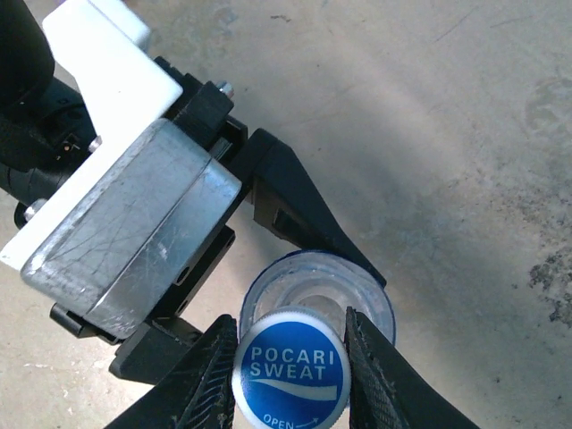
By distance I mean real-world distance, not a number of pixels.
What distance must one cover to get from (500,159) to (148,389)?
0.320 m

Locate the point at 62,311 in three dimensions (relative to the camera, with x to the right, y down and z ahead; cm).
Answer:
(-7.6, 3.4, 11.8)

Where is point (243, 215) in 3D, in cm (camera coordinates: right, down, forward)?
(-3.5, 0.3, 28.5)

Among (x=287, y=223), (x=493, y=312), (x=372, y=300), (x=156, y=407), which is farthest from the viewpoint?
(x=493, y=312)

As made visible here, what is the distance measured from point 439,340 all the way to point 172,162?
0.233 m

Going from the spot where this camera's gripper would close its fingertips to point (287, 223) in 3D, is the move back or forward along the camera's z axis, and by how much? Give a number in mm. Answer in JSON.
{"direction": "forward", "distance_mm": 69}

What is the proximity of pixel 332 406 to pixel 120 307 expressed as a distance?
0.175 feet

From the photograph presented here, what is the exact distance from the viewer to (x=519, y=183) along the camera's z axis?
273 mm

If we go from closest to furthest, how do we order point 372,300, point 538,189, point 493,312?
1. point 372,300
2. point 493,312
3. point 538,189

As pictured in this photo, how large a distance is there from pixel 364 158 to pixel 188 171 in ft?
0.791

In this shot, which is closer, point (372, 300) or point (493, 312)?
point (372, 300)

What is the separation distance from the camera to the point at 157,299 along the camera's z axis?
2.71 inches

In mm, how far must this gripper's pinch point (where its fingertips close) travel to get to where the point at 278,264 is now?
52

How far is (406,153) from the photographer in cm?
29.2

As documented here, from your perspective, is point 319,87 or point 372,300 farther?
point 319,87

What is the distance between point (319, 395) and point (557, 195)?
279 millimetres

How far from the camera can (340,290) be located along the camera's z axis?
14.4cm

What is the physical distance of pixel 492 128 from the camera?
0.293 metres

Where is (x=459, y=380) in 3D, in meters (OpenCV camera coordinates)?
(0.115, 0.111, 0.229)

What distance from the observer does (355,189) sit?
28.4 centimetres

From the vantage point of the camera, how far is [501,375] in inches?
8.96

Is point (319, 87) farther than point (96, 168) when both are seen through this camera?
Yes

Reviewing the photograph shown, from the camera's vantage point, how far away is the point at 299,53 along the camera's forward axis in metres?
0.341

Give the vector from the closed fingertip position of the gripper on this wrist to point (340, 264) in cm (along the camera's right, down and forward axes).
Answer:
(2.1, -1.1, 5.0)

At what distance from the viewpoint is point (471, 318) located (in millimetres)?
242

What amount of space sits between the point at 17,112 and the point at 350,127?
0.244 m

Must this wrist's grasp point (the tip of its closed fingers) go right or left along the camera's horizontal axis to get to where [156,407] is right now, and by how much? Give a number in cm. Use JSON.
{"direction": "left", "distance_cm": 2.1}
